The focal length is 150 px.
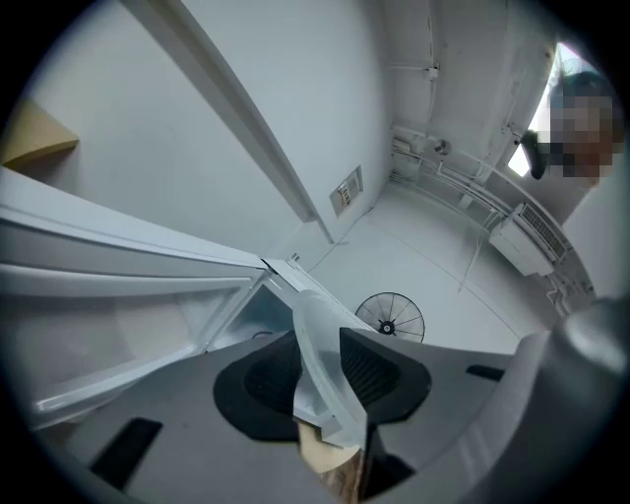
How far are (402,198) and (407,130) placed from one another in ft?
3.401

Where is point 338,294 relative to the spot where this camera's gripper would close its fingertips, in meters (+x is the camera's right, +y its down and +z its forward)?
(0.269, 0.492, 1.841)

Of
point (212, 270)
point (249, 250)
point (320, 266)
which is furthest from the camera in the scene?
point (320, 266)

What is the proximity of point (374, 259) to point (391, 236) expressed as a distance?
0.425 metres

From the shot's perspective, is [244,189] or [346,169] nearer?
[244,189]

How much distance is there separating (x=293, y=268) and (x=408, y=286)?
181.9cm

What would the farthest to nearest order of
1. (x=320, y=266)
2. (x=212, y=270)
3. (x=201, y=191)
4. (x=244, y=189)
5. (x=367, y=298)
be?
(x=320, y=266), (x=367, y=298), (x=244, y=189), (x=201, y=191), (x=212, y=270)

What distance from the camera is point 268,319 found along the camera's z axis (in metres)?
0.493

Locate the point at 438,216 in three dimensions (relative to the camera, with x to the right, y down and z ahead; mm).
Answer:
(1816, -577, 1838)

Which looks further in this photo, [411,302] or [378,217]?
[378,217]

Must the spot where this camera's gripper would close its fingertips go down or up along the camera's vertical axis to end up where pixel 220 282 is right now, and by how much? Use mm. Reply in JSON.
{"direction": "up", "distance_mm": 23}

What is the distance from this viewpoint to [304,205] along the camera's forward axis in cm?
149.6

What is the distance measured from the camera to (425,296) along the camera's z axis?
1592 mm

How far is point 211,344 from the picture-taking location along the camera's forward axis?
0.762 ft

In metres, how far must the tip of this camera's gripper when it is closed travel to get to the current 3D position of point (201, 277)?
0.125

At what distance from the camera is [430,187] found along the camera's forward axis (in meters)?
1.888

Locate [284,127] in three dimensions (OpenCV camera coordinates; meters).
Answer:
(-0.202, -0.792, 0.749)

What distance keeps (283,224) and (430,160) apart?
6.743 ft

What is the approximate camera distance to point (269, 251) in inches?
60.36

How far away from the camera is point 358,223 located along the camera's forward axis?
2220 millimetres

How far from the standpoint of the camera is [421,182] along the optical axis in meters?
1.931

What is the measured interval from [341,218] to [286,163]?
3.474 ft

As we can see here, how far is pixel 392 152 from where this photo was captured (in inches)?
70.51

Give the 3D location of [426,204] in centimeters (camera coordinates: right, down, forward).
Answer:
(170.3, -78.5, 195.5)

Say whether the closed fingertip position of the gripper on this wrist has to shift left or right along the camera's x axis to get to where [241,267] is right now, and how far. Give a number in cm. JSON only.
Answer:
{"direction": "left", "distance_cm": 10.1}

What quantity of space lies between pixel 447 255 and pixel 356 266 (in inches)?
50.65
